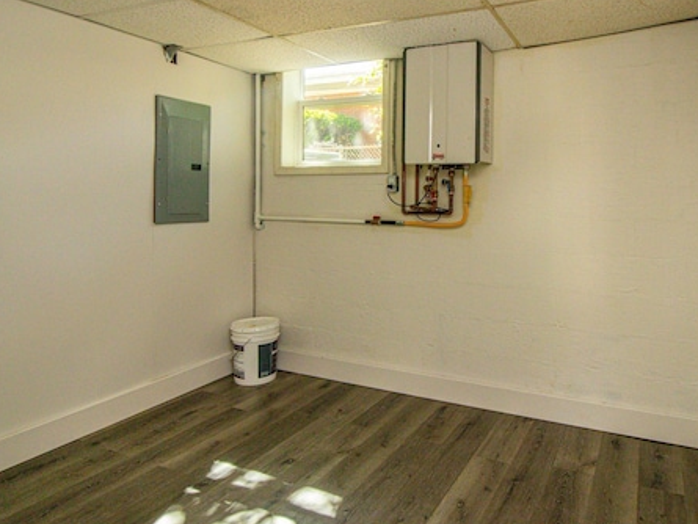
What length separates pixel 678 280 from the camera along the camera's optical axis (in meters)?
2.86

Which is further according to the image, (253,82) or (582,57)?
(253,82)

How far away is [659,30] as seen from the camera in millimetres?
2880

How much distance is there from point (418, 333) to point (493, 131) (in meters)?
1.41

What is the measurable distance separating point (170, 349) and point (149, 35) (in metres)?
1.95

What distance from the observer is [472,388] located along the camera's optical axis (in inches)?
137

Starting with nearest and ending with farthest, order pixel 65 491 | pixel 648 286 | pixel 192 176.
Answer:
pixel 65 491
pixel 648 286
pixel 192 176

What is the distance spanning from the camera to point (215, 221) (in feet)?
13.0

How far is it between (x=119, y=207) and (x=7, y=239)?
672 mm

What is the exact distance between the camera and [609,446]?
2877mm

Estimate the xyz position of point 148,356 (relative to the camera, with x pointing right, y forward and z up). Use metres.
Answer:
(-1.28, 3.48, -0.61)

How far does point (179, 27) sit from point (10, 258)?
60.2 inches

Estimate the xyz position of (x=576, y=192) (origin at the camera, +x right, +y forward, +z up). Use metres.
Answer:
(1.33, 3.14, 0.41)

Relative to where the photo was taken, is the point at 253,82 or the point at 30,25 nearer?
the point at 30,25

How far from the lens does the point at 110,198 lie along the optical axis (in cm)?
319

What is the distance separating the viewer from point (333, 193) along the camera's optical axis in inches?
158

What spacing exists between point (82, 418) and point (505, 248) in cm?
267

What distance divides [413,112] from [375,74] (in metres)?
0.73

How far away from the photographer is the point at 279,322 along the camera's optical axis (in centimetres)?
424

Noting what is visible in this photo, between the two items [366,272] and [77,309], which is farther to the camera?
[366,272]

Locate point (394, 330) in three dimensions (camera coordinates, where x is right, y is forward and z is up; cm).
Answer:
(32, 379, -48)

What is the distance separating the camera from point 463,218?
3469mm

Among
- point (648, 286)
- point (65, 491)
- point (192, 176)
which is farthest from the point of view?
point (192, 176)
